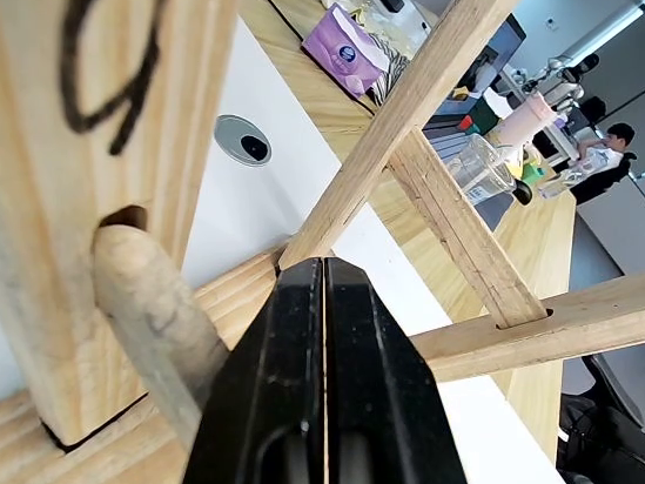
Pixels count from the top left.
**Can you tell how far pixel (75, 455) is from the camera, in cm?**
13.0

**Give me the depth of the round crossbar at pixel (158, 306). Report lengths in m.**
0.070

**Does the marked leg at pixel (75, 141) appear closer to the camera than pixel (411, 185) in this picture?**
yes

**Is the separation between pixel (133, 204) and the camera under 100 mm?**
yes

